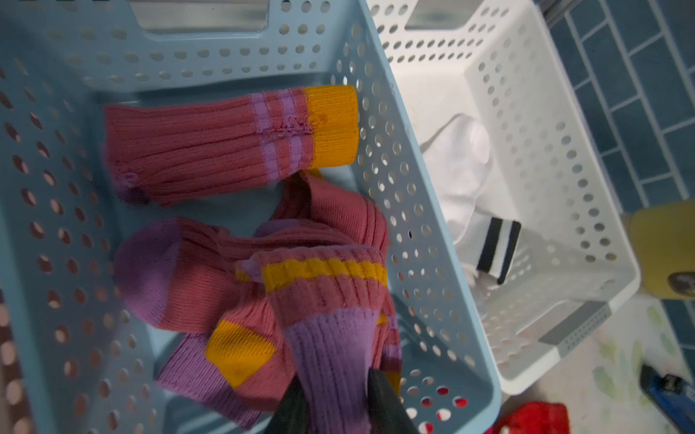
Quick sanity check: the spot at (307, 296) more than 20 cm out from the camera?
no
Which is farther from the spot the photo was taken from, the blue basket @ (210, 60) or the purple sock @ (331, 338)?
blue basket
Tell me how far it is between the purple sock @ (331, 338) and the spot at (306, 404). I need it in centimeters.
2.0
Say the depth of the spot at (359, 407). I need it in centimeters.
7.8
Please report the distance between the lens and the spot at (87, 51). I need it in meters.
0.143
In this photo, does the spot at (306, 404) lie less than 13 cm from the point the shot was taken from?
yes
